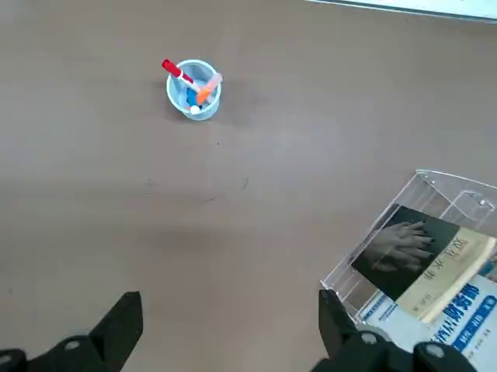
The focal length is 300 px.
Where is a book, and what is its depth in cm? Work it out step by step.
Position in the image: (420, 257)
Edges: (391, 298), (448, 222)
Apparent size = √((448 - 391)² + (298 - 222)²) = 95 px
Actual size ≈ 16.0 cm
Depth = focal length · actual size / apparent size = 300 · 16.0 / 95 = 50.5 cm
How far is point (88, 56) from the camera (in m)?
0.581
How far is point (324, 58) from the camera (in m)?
0.603
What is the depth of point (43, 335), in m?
0.612
